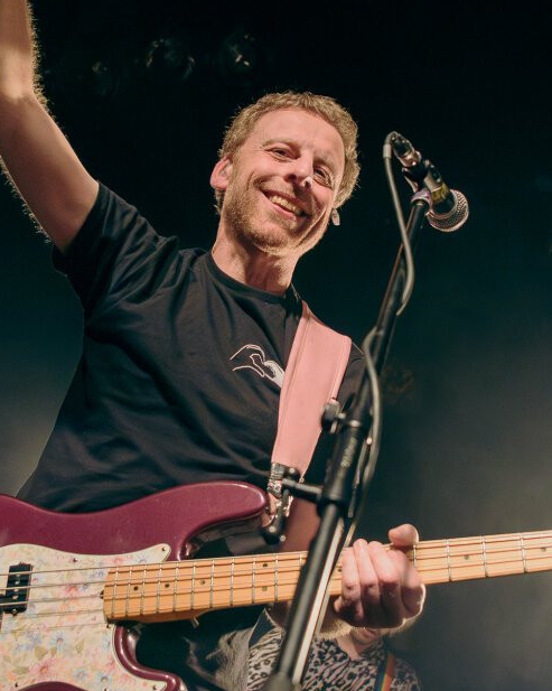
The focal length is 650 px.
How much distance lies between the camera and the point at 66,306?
489 cm

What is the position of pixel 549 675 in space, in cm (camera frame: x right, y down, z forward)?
(206, 248, 496)

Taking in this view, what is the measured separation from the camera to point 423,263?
5754mm

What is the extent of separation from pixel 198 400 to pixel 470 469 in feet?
13.1

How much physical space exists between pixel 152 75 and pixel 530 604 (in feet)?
16.0

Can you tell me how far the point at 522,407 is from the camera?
5334 millimetres

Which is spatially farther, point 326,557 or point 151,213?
point 151,213

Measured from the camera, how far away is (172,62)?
4408 mm

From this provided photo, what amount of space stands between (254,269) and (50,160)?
90cm

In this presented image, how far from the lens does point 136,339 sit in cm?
209

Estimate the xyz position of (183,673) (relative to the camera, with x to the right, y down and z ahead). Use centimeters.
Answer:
(-24, 86, 179)

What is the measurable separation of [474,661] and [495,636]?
26 centimetres

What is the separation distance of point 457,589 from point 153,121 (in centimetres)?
446

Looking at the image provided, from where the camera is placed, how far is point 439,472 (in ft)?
18.3

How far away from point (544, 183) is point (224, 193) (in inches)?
130

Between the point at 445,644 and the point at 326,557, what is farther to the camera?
the point at 445,644

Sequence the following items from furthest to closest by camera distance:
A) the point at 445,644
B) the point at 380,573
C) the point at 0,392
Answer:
the point at 445,644 → the point at 0,392 → the point at 380,573

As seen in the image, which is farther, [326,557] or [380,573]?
[380,573]

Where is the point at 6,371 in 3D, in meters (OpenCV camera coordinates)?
(-1.85, 0.17, 4.60)

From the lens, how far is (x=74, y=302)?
4.90 meters

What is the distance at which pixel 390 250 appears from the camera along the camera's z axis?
5.52 m

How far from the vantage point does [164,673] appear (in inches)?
62.4

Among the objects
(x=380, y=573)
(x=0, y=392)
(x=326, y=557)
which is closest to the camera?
(x=326, y=557)
